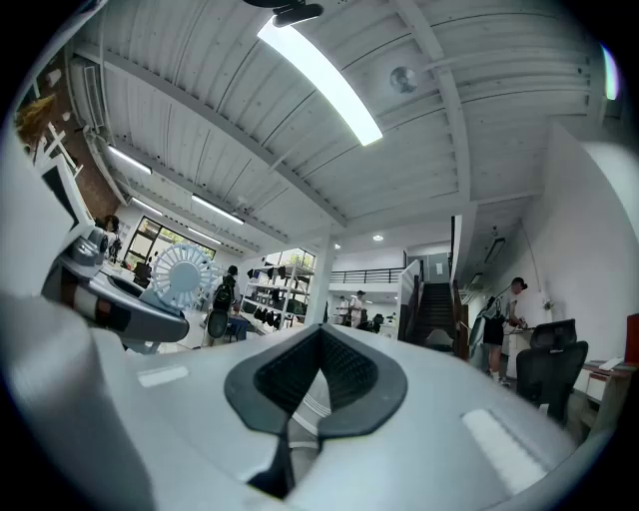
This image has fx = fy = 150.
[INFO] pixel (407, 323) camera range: 325 cm
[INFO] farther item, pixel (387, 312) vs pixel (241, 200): pixel (387, 312)
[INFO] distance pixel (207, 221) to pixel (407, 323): 646 cm
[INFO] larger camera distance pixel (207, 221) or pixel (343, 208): pixel (207, 221)
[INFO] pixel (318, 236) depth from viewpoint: 321 cm
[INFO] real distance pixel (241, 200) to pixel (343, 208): 179 cm
